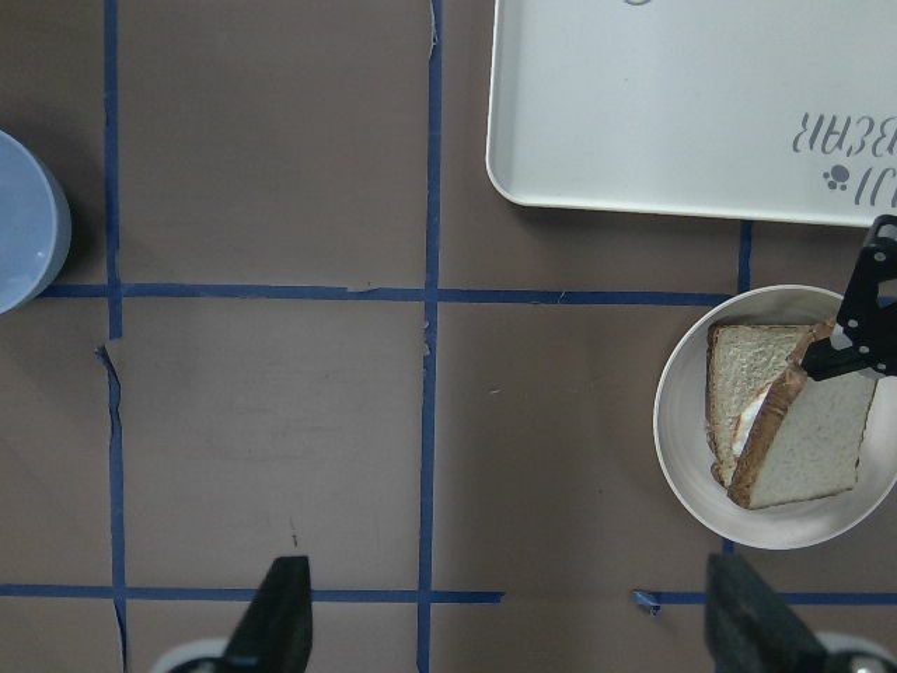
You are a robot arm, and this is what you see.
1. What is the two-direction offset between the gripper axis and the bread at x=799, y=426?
Right 230 mm / down 38 mm.
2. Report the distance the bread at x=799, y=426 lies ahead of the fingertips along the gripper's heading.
297 mm.
